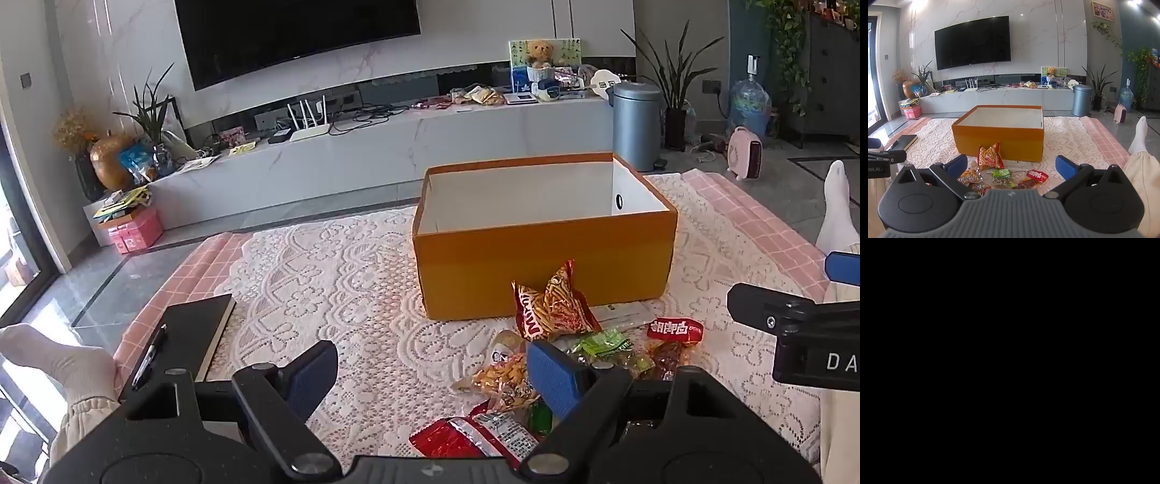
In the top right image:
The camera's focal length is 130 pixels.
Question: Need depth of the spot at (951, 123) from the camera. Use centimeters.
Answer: Around 70.5cm.

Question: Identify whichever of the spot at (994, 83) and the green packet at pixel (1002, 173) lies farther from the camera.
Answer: The spot at (994, 83).

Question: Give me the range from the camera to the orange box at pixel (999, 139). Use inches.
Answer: Around 15.6in.

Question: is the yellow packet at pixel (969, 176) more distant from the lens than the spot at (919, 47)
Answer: No.

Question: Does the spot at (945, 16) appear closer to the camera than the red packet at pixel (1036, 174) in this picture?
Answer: No.

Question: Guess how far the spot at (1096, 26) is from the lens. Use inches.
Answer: Around 56.5in.

